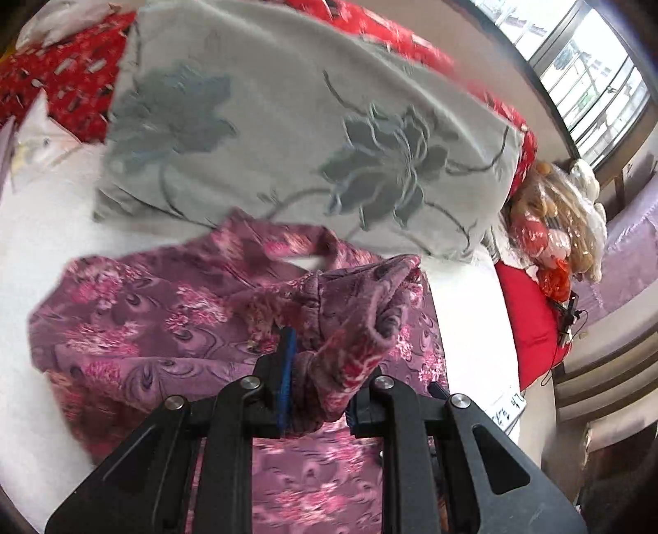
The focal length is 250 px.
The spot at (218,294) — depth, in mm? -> I'd say 229 millimetres.
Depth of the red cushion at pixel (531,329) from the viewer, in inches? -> Depth: 22.7 inches.
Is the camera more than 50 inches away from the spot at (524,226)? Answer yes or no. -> No.
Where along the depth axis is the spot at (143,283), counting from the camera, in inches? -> Roughly 7.9 inches from the viewpoint.
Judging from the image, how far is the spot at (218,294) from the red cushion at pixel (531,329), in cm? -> They're about 85.3 centimetres apart.
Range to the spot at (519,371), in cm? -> Roughly 47.0 centimetres from the viewpoint.
